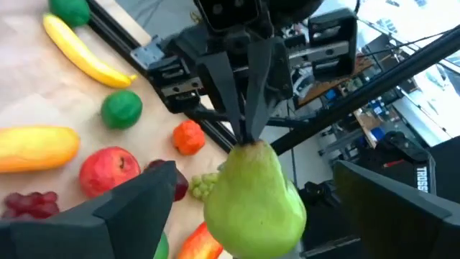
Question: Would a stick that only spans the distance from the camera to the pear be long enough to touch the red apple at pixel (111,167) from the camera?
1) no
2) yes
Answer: 1

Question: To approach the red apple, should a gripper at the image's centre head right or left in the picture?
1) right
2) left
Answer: 2

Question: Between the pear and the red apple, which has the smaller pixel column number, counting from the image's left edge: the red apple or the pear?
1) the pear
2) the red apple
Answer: 2

